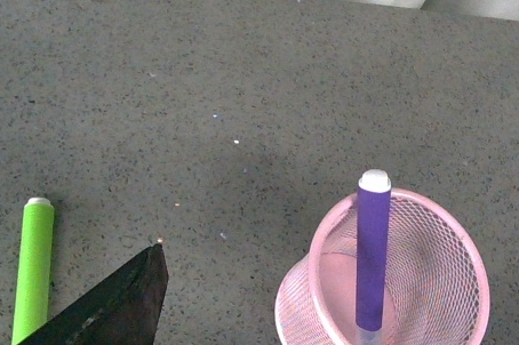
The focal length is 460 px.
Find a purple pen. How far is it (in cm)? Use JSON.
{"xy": [375, 185], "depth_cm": 20.4}
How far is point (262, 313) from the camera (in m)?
0.281
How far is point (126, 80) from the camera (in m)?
0.336
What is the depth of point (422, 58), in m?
0.434
